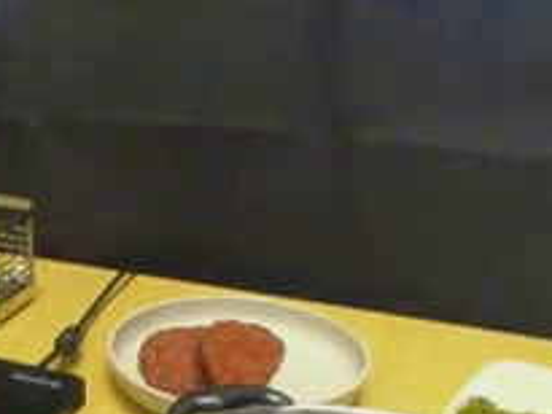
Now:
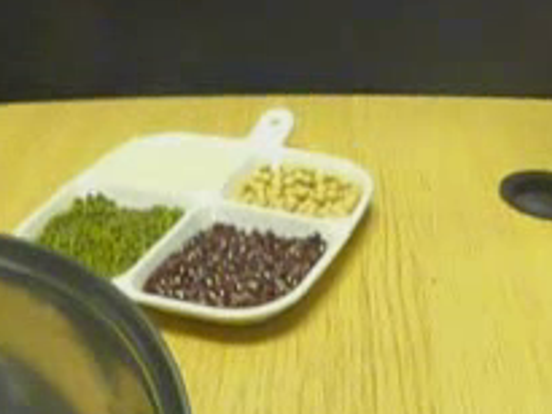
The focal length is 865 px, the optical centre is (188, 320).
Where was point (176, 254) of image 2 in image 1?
out of view
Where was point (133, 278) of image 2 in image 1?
out of view
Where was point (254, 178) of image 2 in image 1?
out of view
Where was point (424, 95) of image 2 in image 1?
out of view
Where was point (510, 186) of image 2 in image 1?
out of view
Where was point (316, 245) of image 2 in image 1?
out of view
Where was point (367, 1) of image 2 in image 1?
out of view
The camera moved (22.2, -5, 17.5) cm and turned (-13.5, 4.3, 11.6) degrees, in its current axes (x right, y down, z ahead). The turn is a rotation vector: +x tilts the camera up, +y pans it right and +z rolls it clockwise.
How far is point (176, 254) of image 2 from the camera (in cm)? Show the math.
In image 1: out of view, so can't triangulate
Depth by eye ≈ 42.1 cm
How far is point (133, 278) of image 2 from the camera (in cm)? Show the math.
In image 1: out of view, so can't triangulate
Depth by eye ≈ 40.2 cm
